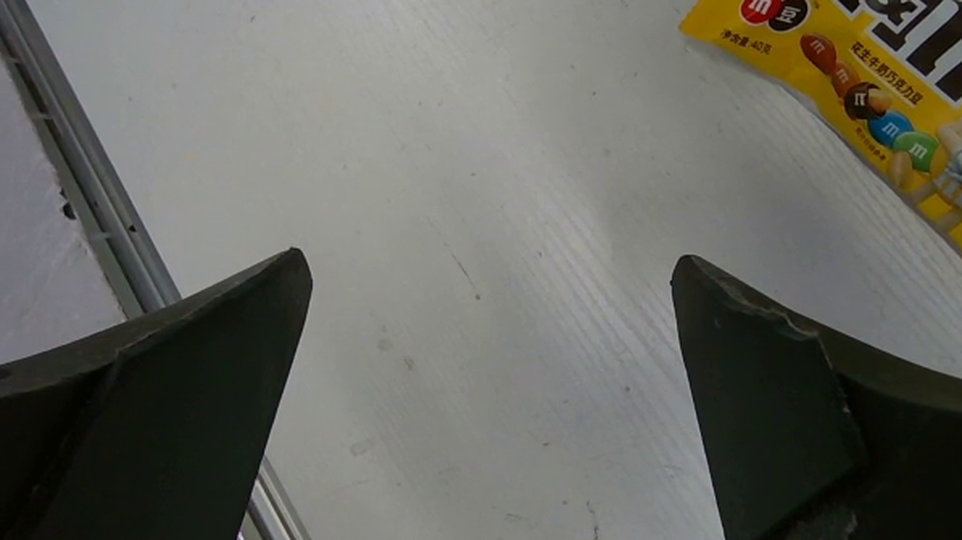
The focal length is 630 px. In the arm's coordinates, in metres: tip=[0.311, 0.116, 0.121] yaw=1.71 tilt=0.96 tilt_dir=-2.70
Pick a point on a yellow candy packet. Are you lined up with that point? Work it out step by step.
Yellow candy packet: at (880, 70)
Where the gripper would land if it went straight down: (605, 245)
Error right in the picture ≈ 0.092 m
Error up in the picture ≈ 0.057 m
Picture right, in the arm's axes = (cos(yaw), sin(yaw)) = (cos(1.71), sin(1.71)) = (-0.139, 0.990)
Picture up, in the arm's axes = (-sin(yaw), cos(yaw)) = (-0.990, -0.139)
Move = error right × picture right + error up × picture up = 0.092 × (-0.139, 0.990) + 0.057 × (-0.990, -0.139) = (-0.069, 0.083) m
Goal = tip + move = (0.311, 0.116) + (-0.069, 0.083) = (0.242, 0.199) m
Distance to move = √((-0.069)² + 0.083²) = 0.108 m
Lined up (within 0.02 m)? 0.108 ≥ 0.02, so no
